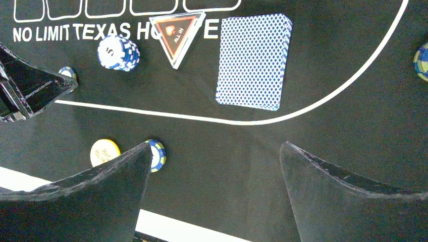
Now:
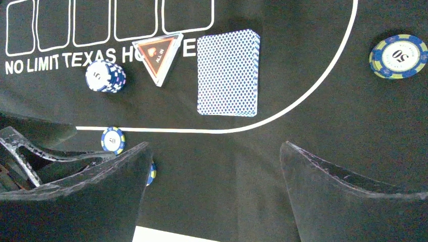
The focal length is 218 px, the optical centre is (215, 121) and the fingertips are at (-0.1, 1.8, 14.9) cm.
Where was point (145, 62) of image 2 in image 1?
[161, 41]
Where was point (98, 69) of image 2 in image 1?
[111, 45]
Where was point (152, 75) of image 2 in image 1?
[169, 56]
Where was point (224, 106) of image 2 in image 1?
[245, 97]
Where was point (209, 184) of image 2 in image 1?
[220, 175]
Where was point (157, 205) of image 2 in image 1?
[165, 192]
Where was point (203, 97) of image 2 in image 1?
[223, 85]
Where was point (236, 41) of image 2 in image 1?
[265, 26]
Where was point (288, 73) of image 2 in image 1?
[320, 66]
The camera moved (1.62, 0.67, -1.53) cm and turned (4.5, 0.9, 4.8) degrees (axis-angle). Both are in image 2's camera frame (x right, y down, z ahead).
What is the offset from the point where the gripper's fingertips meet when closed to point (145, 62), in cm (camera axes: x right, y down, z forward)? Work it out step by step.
In image 1: (161, 41)
Lens distortion: small
Corrected for the turn = (161, 41) rotated by (-4.5, -0.9, -4.8) degrees = (153, 64)
Shift in x = 153 - 145 = 8 px, too small to triangulate
Estimated depth ≈ 28.2 cm
Right of the camera ≈ -9.2 cm
Down from the camera ≈ -7.7 cm
Offset = (right, down, depth) - fingertips = (-9.2, -7.7, 28.2) - (-0.1, 1.8, 14.9) = (-9.1, -9.5, 13.3) cm
If I closed now, would that point be between the fingertips? no
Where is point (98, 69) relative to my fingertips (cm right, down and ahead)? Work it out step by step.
In image 1: (111, 45)
Lens distortion: small
Corrected for the turn = (111, 45) rotated by (-4.5, -0.9, -4.8) degrees = (104, 72)
Shift in x = 104 - 98 = 6 px, too small to triangulate
Estimated depth ≈ 27.9 cm
Right of the camera ≈ -15.2 cm
Down from the camera ≈ -6.7 cm
Offset = (right, down, depth) - fingertips = (-15.2, -6.7, 27.9) - (-0.1, 1.8, 14.9) = (-15.1, -8.5, 13.0) cm
If I closed now, would that point be between the fingertips? no
